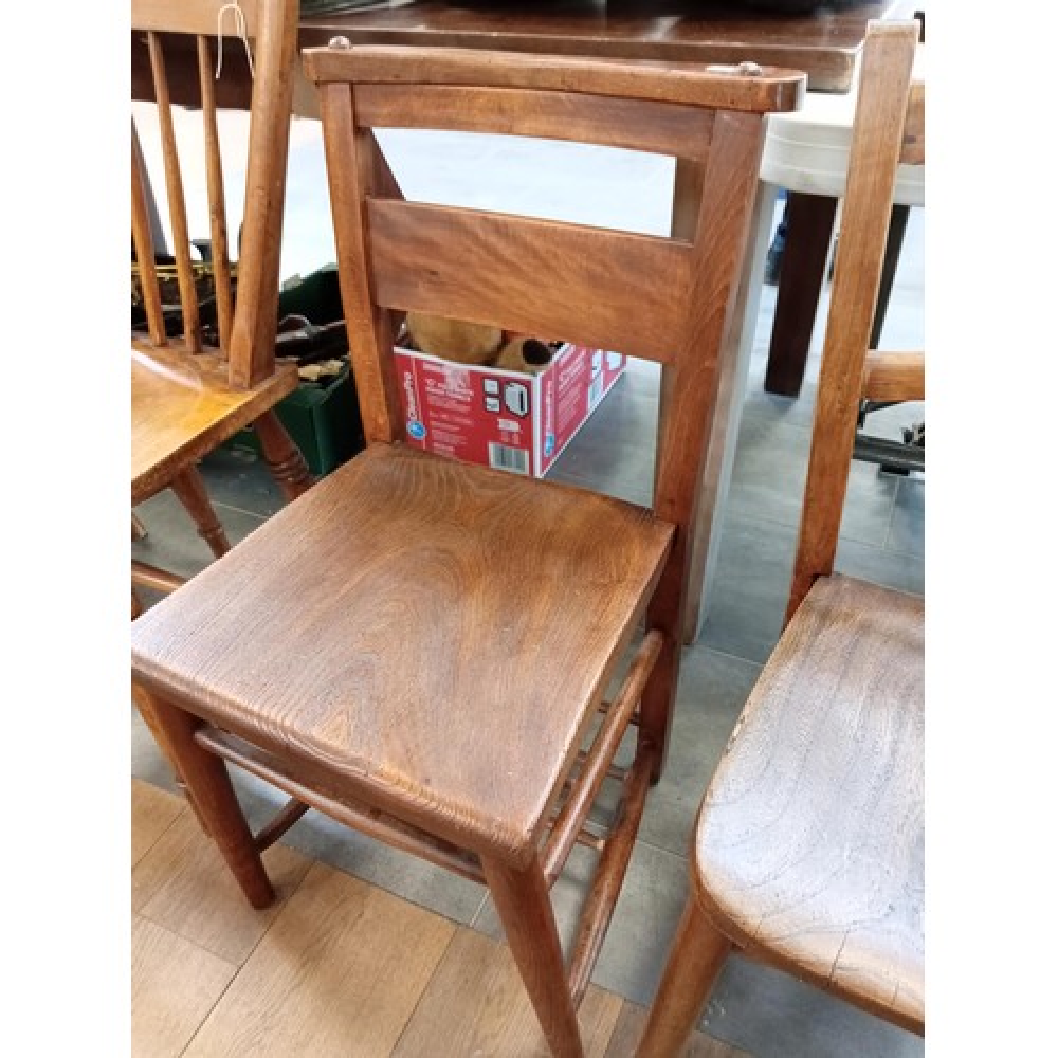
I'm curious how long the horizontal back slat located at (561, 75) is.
It's about 15.2 in long.
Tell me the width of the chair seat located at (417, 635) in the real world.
Roughly 16.2 in.
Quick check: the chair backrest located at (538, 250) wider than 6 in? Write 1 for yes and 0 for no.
1
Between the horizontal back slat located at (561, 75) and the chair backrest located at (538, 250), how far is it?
Roughly 5.7 in.
